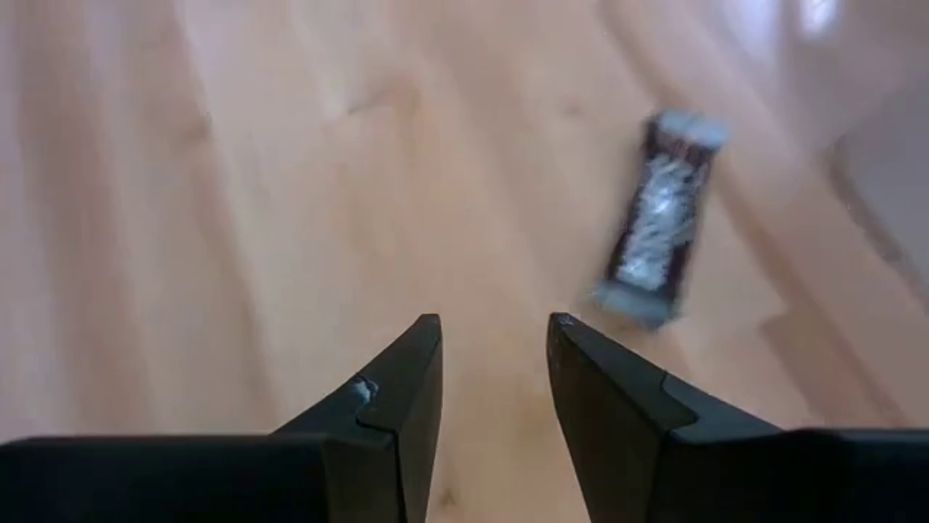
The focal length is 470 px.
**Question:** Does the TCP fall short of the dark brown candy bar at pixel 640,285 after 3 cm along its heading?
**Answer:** Yes

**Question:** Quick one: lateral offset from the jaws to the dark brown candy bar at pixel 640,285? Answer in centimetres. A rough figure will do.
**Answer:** 5 cm right

